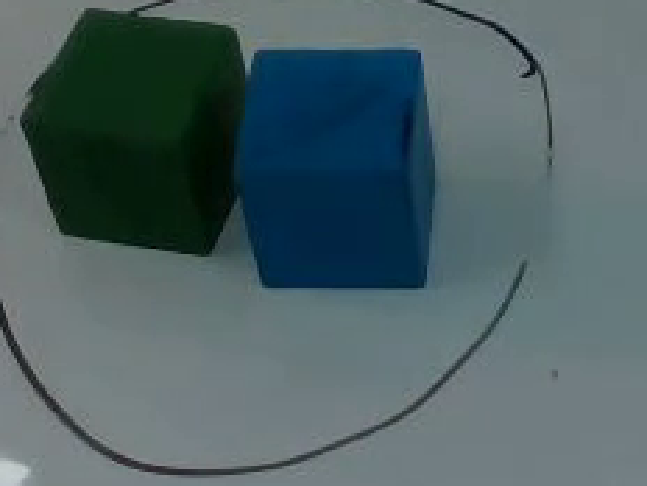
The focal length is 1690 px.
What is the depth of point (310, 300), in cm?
49.7
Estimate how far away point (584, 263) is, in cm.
49.9
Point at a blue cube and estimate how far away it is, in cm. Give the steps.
Position in the image: (336, 177)
Opposite edges: (334, 51), (334, 286)
Apparent size = 286 − 51 = 235 px
Real size ≈ 6.7 cm
Distance from the camera = focal length × real size / apparent size = 1690 × 6.7 / 235 = 48.2 cm
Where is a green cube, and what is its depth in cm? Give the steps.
Position in the image: (129, 121)
Opposite edges: (118, 242), (144, 17)
Apparent size = √((144 − 118)² + (242 − 17)²) = 226 px
Real size ≈ 6.7 cm
Distance from the camera = focal length × real size / apparent size = 1690 × 6.7 / 226 = 50.1 cm
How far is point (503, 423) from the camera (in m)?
0.463
